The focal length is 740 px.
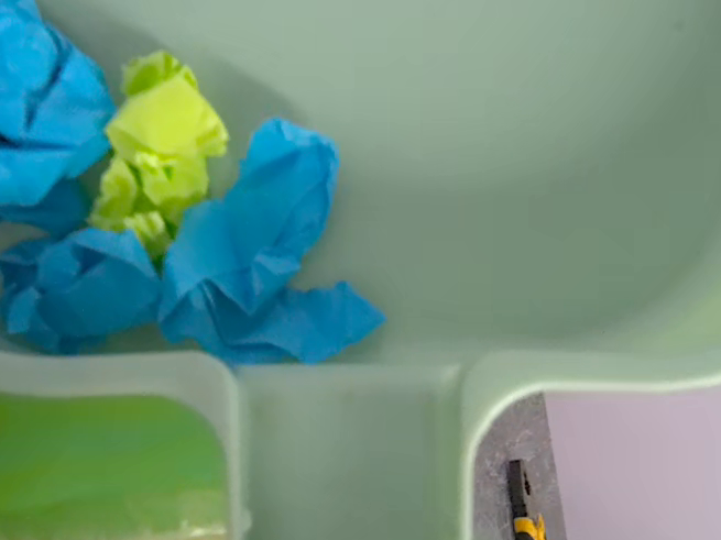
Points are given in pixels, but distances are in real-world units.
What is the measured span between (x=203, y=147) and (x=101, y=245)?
22mm

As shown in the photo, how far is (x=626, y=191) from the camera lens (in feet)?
0.399

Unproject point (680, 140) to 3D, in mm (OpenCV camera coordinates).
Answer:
(49, -18, 122)

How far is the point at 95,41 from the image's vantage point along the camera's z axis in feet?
0.419

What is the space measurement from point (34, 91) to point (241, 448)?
0.075 m

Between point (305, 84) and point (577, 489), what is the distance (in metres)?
0.777

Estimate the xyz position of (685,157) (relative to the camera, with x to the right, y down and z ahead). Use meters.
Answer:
(0.050, -0.015, 0.121)

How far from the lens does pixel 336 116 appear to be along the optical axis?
0.127 m

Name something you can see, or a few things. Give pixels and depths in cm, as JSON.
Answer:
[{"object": "pale green dustpan", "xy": [519, 23], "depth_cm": 12.7}]

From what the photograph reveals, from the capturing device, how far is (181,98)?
12.3cm

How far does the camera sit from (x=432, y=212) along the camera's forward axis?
0.124 meters

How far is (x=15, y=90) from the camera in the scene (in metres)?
0.120

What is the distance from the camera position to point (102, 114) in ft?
0.406

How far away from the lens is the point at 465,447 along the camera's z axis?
0.251 feet

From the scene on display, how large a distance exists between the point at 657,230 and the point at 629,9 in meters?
0.033
